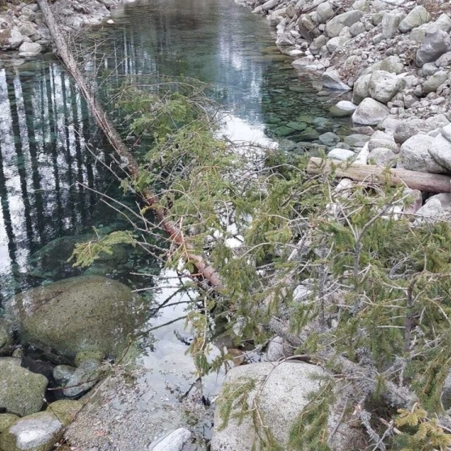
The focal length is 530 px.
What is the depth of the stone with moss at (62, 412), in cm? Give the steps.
Edges: (81, 402), (61, 423)
Real span ≈ 20.5 cm
Span in pixels = √((81 - 61)² + (423 - 402)²) = 29 px
Depth = focal length × real span / span in pixels = 530 × 20.5 / 29 = 374.7 cm
